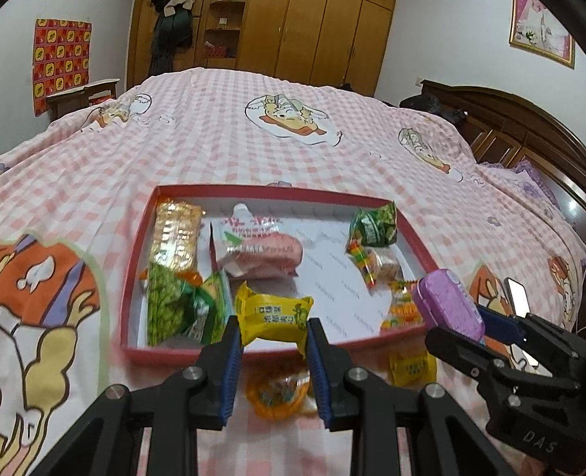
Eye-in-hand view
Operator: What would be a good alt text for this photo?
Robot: A robot gripper holds a small yellow packet over a red-rimmed tray of snacks on a patterned bedspread.
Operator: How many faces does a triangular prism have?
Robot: A triangular prism has five faces.
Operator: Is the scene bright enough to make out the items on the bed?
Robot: Yes, the scene is brightly lit and the items are easy to make out.
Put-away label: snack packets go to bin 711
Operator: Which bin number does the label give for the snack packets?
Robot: Bin 711
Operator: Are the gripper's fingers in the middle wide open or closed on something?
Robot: They are closed on a small yellow packet.
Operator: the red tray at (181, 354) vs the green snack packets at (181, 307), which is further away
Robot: green snack packets
